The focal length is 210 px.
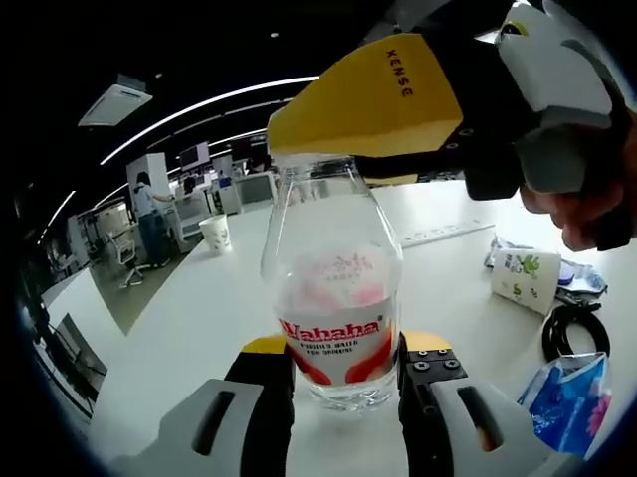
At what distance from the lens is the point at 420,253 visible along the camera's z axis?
0.318m

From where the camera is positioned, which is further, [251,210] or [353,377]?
[251,210]

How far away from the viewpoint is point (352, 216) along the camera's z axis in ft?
0.215

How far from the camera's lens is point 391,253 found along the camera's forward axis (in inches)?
2.80

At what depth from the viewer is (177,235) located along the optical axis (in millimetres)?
2159

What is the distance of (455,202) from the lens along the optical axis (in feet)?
1.898

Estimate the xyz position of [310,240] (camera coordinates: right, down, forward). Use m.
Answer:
(-0.009, -0.001, 0.065)

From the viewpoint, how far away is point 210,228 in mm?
397

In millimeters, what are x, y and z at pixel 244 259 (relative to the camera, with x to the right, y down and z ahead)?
(-185, 30, 385)

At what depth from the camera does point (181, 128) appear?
3269 mm

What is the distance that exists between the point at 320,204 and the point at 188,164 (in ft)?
11.155

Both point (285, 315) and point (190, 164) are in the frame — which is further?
point (190, 164)

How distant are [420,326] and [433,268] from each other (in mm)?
114

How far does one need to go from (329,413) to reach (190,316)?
23.4 cm

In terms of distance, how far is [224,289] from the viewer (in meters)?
0.292

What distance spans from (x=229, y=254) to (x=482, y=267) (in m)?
0.479

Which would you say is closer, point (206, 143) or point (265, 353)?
point (265, 353)

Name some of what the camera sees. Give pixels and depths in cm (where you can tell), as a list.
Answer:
- clear bottle (333,288)
- white table (199,318): 22.7 cm
